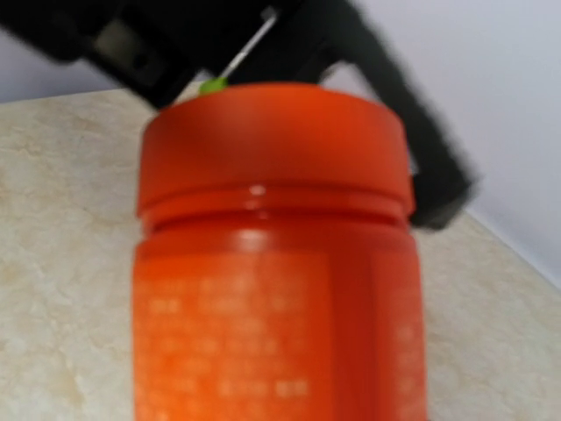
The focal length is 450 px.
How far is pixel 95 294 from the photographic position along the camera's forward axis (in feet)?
1.160

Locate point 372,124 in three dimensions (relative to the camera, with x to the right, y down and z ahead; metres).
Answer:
(0.014, -0.013, 0.066)

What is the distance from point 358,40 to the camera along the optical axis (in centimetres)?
11.9

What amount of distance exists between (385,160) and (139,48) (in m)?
0.077

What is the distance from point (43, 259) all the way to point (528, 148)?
0.572 metres

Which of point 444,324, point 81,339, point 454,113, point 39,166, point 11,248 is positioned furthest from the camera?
point 454,113

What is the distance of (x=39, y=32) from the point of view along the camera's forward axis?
7.6 centimetres

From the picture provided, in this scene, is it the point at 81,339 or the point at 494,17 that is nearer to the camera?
the point at 81,339

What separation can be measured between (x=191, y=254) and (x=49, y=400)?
0.286 m

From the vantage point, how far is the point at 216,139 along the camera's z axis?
0.062 meters

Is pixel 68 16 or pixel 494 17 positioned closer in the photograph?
pixel 68 16

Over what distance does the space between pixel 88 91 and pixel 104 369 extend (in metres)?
0.502

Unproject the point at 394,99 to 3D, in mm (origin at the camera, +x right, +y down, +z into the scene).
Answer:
(31, -29, 113)

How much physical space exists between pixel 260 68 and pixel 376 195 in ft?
0.251

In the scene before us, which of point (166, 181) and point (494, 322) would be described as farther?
point (494, 322)

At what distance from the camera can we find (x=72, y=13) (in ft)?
0.257

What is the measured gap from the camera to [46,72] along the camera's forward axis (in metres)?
0.604

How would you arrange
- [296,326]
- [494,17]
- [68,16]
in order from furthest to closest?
[494,17] → [68,16] → [296,326]

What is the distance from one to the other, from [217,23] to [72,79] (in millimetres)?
618

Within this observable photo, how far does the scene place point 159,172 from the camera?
6.7cm

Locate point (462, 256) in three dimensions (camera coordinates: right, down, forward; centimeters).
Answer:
(22.1, 5.4, 50.7)

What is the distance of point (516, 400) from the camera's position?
0.358 meters

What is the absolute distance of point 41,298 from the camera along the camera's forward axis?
33.6 centimetres
